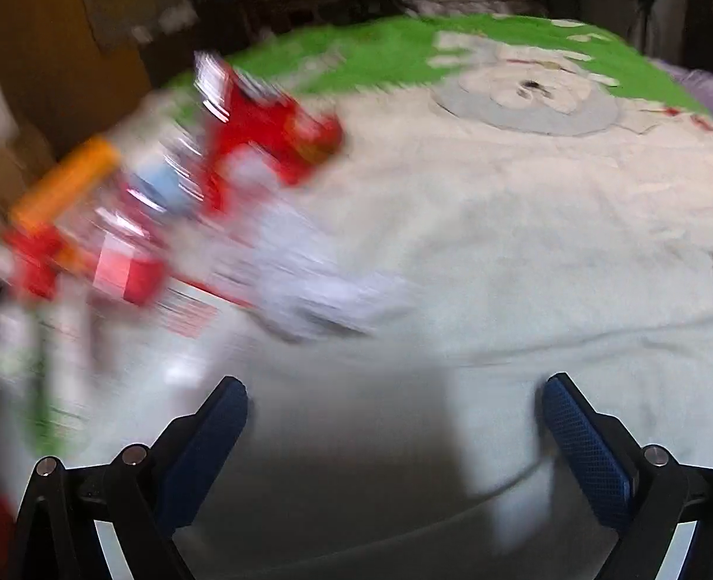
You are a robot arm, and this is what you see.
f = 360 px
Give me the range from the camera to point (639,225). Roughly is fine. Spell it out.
One hundred thirty-five millimetres
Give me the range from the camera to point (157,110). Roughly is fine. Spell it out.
Four hundred sixty-two millimetres
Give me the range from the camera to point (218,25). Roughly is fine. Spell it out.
One thousand three hundred forty-seven millimetres
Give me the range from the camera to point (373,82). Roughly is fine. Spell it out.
Three hundred eight millimetres
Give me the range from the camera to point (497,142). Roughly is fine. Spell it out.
One hundred ninety-nine millimetres
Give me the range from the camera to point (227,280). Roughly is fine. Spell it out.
One hundred sixty-eight millimetres
